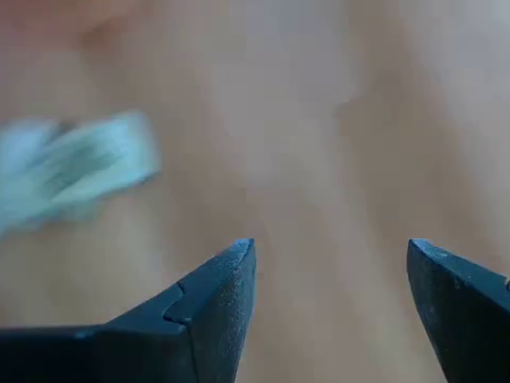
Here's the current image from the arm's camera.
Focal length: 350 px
Prompt: What is the lateral distance, with direction, from the gripper tips to the blurred sachet near <56, 175>?
Response: 0.127 meters to the left

Prompt: How much further along its pointing direction must the tool tip go to reach the level of the blurred sachet near <56, 175>?
Response: 0.058 meters

Prompt: How much do I need to move up or down, in my own frame, to center the gripper on the blurred sachet near <56, 175>?
Response: 0.007 meters up

